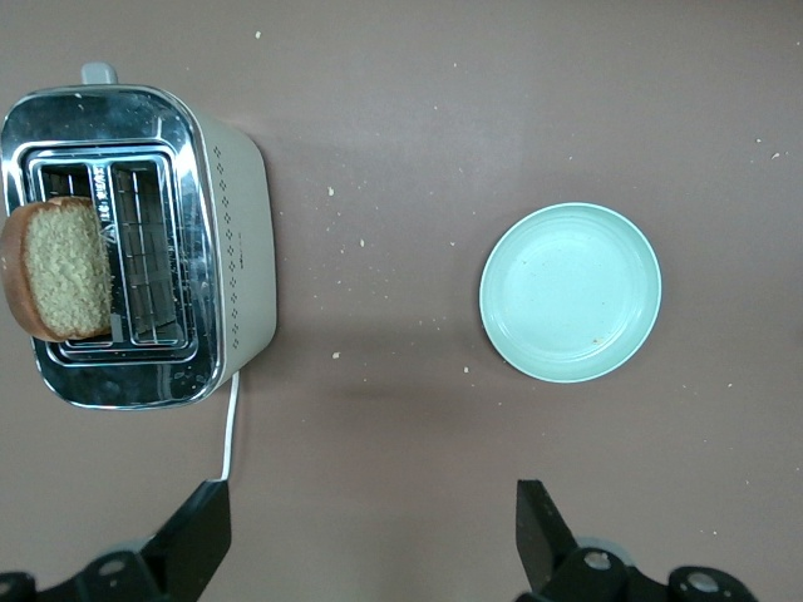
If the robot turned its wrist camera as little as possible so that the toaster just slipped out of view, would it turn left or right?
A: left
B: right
B: right
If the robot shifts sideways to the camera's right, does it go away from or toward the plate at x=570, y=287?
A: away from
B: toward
B: toward
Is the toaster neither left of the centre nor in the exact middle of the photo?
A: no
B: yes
A: no
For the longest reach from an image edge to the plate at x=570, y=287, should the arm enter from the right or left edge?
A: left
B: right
A: left
